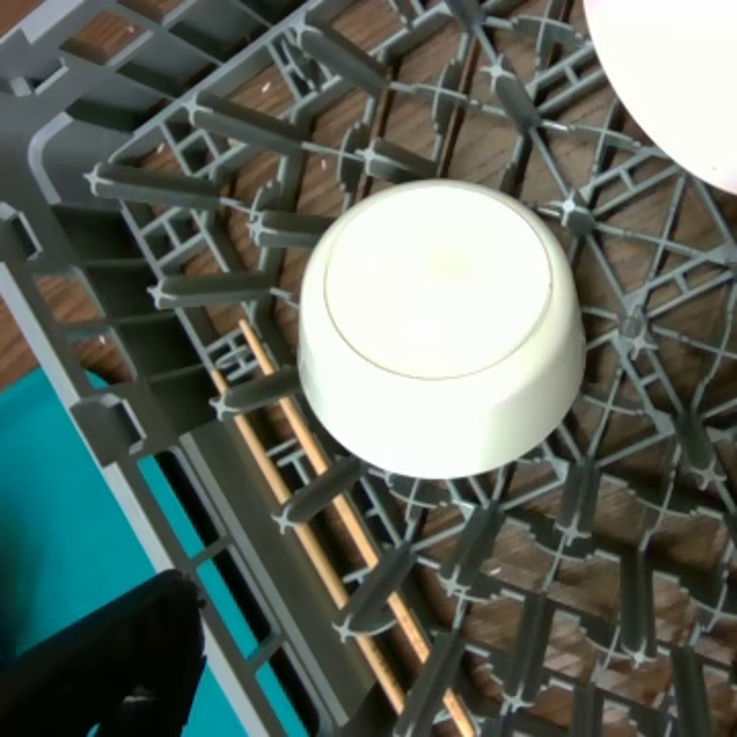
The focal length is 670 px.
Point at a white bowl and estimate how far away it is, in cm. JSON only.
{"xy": [441, 334], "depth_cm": 22.6}
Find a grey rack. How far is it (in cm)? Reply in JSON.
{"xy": [150, 181], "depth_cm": 29.2}
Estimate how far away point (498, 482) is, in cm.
32.8
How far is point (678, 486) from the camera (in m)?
0.313
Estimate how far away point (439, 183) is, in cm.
25.2
